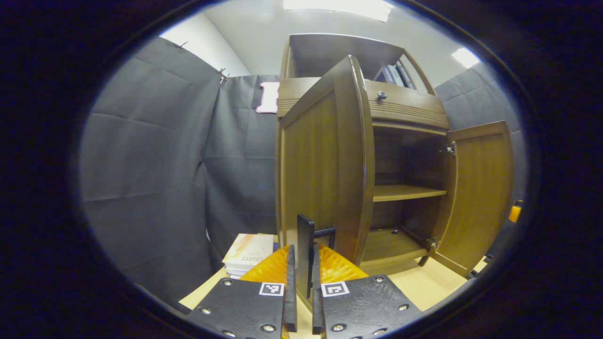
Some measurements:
The spot at pixel (x=327, y=202) to the spot at pixel (x=177, y=188), how far (mm)? Answer in JSON.
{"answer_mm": 901}
The spot at pixel (x=283, y=66) to the spot at pixel (x=197, y=115), how far (mm)? Answer in JSON.
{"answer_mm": 771}
The spot at pixel (x=402, y=161) to the spot at pixel (x=298, y=76), how far (mm)? Answer in JSON.
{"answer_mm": 884}
Identify the one closer to the camera: the spot at pixel (x=402, y=161) or the spot at pixel (x=324, y=271). Answer in JSON.
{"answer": "spot at pixel (x=324, y=271)"}
Between the spot at pixel (x=298, y=76) and the spot at pixel (x=327, y=202), which is nearer the lens? Answer in JSON.
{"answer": "spot at pixel (x=327, y=202)"}
Of the spot at pixel (x=197, y=115) and the spot at pixel (x=283, y=66), is the latter farther from the camera? Answer in JSON.
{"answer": false}
What's the distance from my viewpoint to the spot at pixel (x=177, y=188) (mm)? Answer in JSON.
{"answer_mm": 668}
